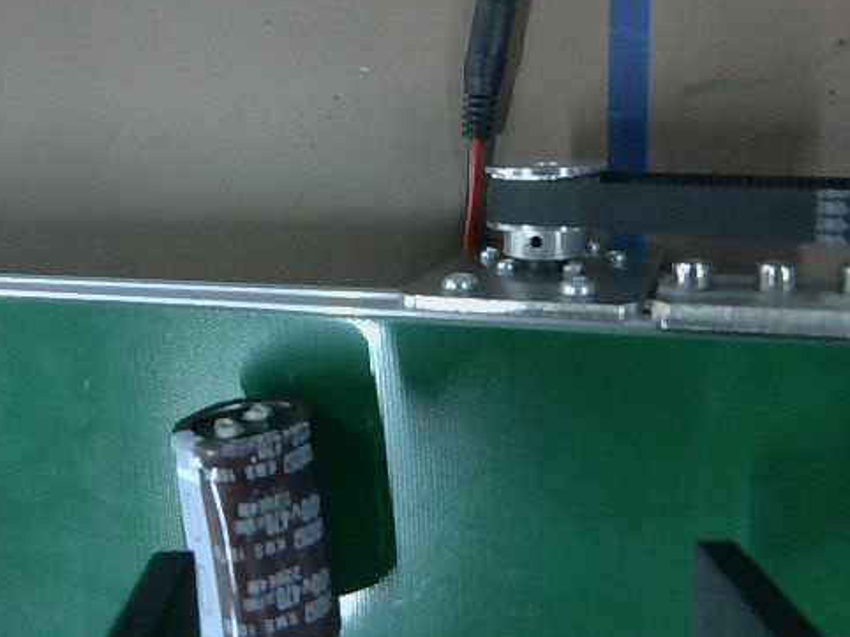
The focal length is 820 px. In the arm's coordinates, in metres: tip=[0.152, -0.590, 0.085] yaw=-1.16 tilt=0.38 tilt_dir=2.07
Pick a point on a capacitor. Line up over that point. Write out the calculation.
Capacitor: at (242, 452)
Where the gripper would land: (466, 522)
Gap right in the image ~ -0.039 m
Gap up in the image ~ 0.020 m
Image right, in the arm's axes = (cos(yaw), sin(yaw)) = (cos(-1.16), sin(-1.16)) = (0.399, -0.917)
Image up, in the arm's axes = (-sin(yaw), cos(yaw)) = (0.917, 0.399)
Move = gap right * image right + gap up * image up = -0.039 * (0.399, -0.917) + 0.020 * (0.917, 0.399) = (0.003, 0.044) m
Target = tip + move = (0.152, -0.590) + (0.003, 0.044) = (0.155, -0.546) m
Distance to move = sqrt(0.003**2 + 0.044**2) = 0.044 m
Lined up already (within 0.02 m)? 0.044 >= 0.02, so no
